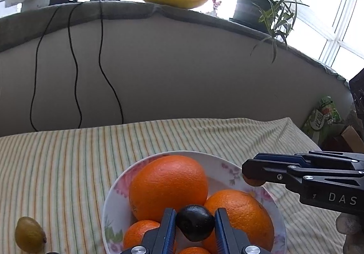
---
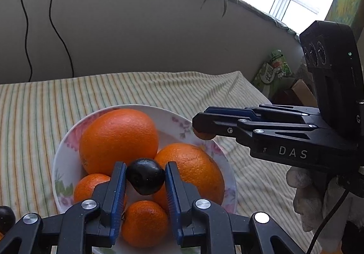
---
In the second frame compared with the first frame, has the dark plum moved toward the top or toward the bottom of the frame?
Toward the top.
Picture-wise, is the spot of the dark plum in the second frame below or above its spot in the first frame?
Above.
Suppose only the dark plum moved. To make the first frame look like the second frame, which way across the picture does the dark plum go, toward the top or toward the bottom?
Toward the top.
